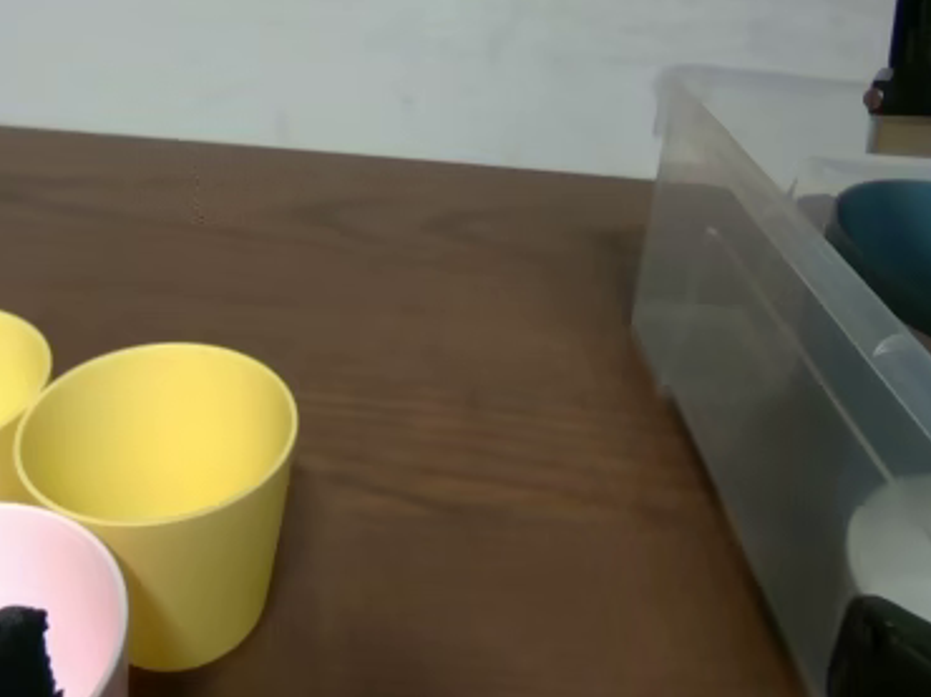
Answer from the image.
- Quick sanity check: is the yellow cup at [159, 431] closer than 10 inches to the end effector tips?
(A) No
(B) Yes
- (B) Yes
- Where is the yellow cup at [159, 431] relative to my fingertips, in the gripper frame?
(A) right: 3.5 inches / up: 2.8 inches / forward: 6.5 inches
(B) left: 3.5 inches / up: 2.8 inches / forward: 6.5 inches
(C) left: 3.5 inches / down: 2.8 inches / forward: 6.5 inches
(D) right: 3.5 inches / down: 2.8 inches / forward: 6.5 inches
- (C) left: 3.5 inches / down: 2.8 inches / forward: 6.5 inches
